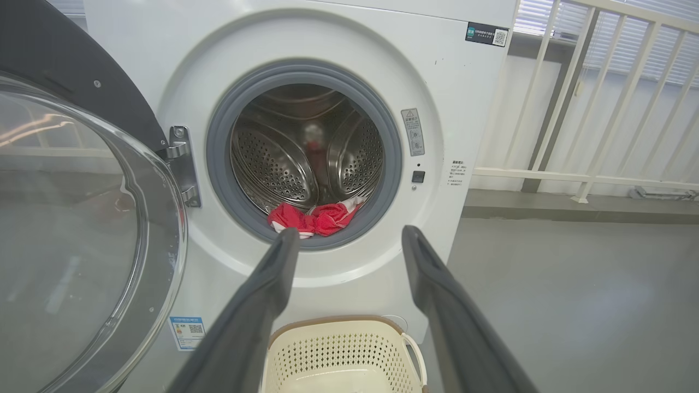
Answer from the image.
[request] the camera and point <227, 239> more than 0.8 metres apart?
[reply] Nope.
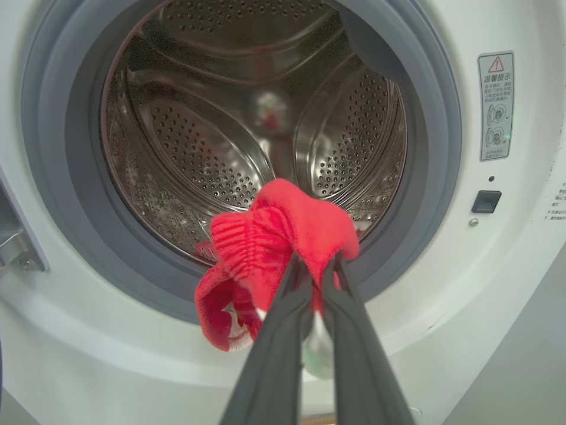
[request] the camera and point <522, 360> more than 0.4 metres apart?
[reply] Yep.
